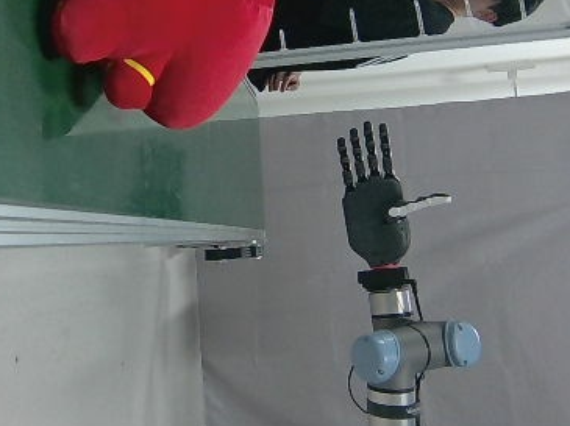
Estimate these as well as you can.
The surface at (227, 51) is 8.3 centimetres above the work surface.
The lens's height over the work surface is 13.8 centimetres.
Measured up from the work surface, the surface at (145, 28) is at 4.3 centimetres.
